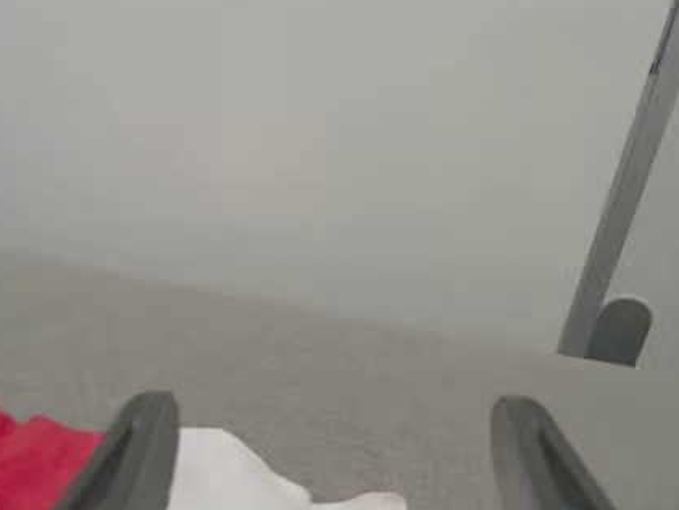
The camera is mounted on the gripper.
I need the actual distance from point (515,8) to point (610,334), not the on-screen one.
approx. 12 in
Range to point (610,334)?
approx. 27 in
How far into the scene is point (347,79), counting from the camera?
approx. 22 in
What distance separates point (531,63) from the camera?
approx. 21 in
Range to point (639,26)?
approx. 20 in
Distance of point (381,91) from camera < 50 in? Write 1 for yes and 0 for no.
1
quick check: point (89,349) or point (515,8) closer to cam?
point (89,349)
